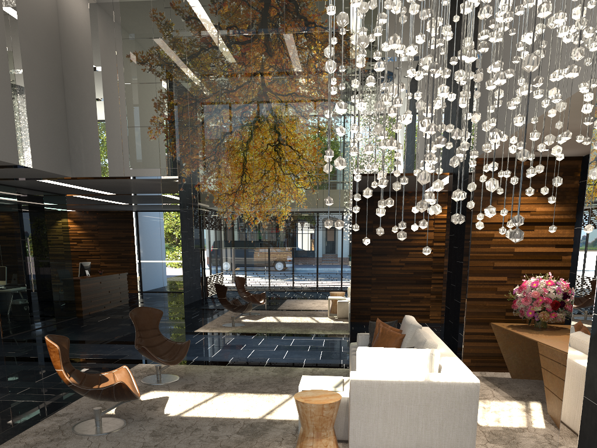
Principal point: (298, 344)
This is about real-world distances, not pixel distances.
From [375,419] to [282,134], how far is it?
181 inches

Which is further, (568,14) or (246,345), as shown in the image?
(246,345)

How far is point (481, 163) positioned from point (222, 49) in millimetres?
3792

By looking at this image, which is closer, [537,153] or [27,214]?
[537,153]

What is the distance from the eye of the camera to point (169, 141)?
7.13 metres

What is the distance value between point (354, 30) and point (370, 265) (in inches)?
199

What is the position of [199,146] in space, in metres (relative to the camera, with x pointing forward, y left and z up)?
(7.10, 1.40, 2.80)

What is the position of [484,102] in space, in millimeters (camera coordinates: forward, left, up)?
(6016, -2222, 2900)

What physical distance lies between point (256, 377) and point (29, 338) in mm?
5278

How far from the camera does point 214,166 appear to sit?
7139 mm

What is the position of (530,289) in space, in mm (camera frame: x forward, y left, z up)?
(5815, -2688, 638)

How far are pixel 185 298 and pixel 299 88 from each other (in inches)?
146

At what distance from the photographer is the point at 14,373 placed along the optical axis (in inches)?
270

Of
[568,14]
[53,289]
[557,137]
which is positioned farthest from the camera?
[53,289]

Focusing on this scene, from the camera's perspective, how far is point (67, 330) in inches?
401

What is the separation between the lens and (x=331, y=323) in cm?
837

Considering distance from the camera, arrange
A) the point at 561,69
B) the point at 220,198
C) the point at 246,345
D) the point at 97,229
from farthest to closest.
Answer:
the point at 97,229
the point at 246,345
the point at 220,198
the point at 561,69

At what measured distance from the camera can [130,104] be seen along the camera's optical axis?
7.08 meters

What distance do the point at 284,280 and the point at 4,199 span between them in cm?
556

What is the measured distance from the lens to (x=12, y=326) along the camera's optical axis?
9.59 metres

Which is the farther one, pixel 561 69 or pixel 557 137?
pixel 557 137

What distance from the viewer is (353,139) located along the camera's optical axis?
2047mm

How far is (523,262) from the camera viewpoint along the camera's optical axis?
21.6 ft
